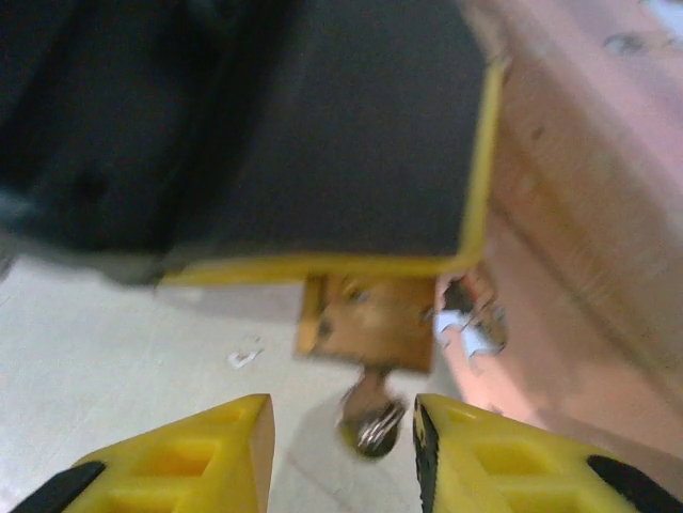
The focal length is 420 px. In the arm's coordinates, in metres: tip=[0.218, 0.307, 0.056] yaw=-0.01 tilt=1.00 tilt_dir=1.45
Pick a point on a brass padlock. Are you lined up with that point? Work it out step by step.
Brass padlock: pixel (368, 321)
Going straight down, the gripper lands at: (320, 442)
Error right in the picture ≈ 0.000 m
Error up in the picture ≈ 0.011 m
Picture right, in the arm's axes = (cos(yaw), sin(yaw)) = (cos(-0.01), sin(-0.01)) = (1.000, -0.010)
Picture up, in the arm's axes = (-sin(yaw), cos(yaw)) = (0.010, 1.000)
Move = error right × picture right + error up × picture up = 0.000 × (1.000, -0.010) + 0.011 × (0.010, 1.000) = (0.000, 0.011) m
Target = tip + move = (0.218, 0.307) + (0.000, 0.011) = (0.218, 0.318) m
Distance to move = √(0.000² + 0.011²) = 0.011 m
Lined up (within 0.02 m)? 0.011 < 0.02, so yes
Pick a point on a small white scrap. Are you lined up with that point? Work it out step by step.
Small white scrap: pixel (247, 358)
Going straight down, the gripper lands at: (320, 442)
Error right in the picture ≈ -0.025 m
Error up in the picture ≈ 0.026 m
Picture right, in the arm's axes = (cos(yaw), sin(yaw)) = (cos(-0.01), sin(-0.01)) = (1.000, -0.010)
Picture up, in the arm's axes = (-sin(yaw), cos(yaw)) = (0.010, 1.000)
Move = error right × picture right + error up × picture up = -0.025 × (1.000, -0.010) + 0.026 × (0.010, 1.000) = (-0.025, 0.026) m
Target = tip + move = (0.218, 0.307) + (-0.025, 0.026) = (0.193, 0.333) m
Distance to move = √((-0.025)² + 0.026²) = 0.036 m
Lined up (within 0.02 m)? 0.036 ≥ 0.02, so no
